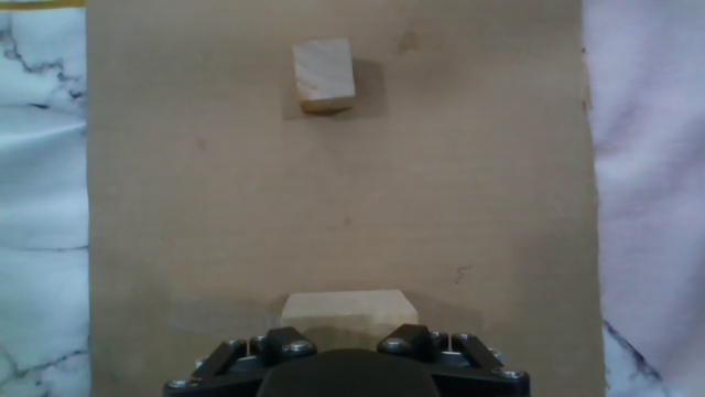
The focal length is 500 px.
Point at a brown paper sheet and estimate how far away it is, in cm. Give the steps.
Position in the image: (420, 194)
Edges: (90, 198), (594, 198)
Span in the image = 594 - 90 = 504 px
Real span ≈ 29.0 cm
Depth = focal length * real span / span in the image = 500 * 29.0 / 504 = 28.8 cm
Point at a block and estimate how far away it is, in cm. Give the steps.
Position in the image: (322, 55)
Edges: (297, 78), (351, 72)
Span in the image = sqrt((351 - 297)^2 + (78 - 72)^2) = 54 px
Real span ≈ 2.9 cm
Depth = focal length * real span / span in the image = 500 * 2.9 / 54 = 26.9 cm
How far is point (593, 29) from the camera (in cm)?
29.9
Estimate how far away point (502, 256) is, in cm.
29.0
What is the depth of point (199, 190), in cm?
28.4
